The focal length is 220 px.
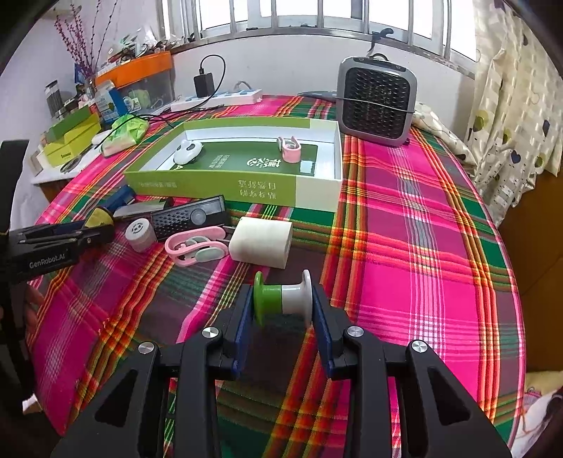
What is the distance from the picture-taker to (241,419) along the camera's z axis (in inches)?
3.43

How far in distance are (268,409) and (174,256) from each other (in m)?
0.121

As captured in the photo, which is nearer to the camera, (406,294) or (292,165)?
(406,294)

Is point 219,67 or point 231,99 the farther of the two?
point 219,67

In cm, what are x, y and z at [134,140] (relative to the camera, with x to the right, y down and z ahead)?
(-29.5, -19.4, 33.3)

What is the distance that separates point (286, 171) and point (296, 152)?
0.026m

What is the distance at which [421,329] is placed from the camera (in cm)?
11.4

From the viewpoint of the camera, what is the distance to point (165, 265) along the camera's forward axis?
15.8 centimetres

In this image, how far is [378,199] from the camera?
199 millimetres

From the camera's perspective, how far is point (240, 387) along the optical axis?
3.97 inches

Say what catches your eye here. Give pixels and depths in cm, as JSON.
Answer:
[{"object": "small white-capped jar", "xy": [140, 230], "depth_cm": 16.0}, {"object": "grey fan heater", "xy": [376, 105], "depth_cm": 24.0}, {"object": "white charger block", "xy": [260, 242], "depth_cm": 14.5}, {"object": "green-and-white spool", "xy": [283, 298], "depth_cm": 11.0}]

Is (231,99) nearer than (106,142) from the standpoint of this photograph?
No

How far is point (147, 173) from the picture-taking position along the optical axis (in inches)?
7.50

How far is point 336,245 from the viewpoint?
0.165m

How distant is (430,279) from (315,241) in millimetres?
101

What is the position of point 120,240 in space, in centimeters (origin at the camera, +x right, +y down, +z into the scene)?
(-16.2, 0.4, 17.7)

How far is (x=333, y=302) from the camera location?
0.134 m

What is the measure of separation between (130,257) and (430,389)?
22.2cm
